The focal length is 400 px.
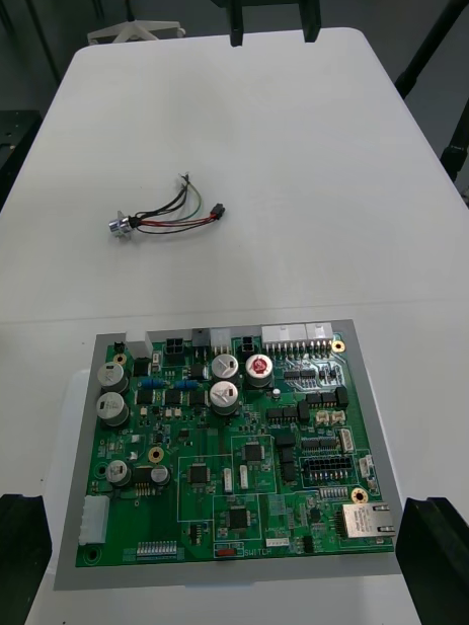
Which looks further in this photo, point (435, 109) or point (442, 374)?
point (435, 109)

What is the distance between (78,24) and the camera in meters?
3.11

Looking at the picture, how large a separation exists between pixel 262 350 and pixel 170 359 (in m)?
0.07

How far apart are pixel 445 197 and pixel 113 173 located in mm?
534

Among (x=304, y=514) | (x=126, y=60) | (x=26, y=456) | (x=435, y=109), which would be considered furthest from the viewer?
(x=435, y=109)

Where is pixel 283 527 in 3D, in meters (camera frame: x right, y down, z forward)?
(0.027, 0.121, 0.222)

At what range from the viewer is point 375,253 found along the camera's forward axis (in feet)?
1.77

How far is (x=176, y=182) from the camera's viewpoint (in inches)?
25.69

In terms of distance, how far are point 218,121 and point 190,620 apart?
0.77 metres

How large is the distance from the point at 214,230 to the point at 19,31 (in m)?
3.69

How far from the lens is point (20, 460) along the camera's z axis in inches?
15.07

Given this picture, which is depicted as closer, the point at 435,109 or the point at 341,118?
the point at 341,118

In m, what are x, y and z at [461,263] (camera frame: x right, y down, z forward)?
(0.296, -0.063, 0.521)

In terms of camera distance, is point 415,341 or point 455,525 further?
point 415,341

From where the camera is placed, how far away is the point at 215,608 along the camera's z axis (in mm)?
315

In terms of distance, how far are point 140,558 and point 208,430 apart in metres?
0.08

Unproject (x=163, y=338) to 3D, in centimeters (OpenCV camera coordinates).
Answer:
(-5.3, 2.0, 29.5)

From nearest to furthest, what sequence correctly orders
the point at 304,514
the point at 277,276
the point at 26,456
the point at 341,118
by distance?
1. the point at 304,514
2. the point at 26,456
3. the point at 277,276
4. the point at 341,118

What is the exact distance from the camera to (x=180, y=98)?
833 millimetres

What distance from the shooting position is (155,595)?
0.32 metres

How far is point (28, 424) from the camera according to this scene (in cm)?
40.5

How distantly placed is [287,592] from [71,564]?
192 mm

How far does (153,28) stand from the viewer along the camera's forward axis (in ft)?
9.51
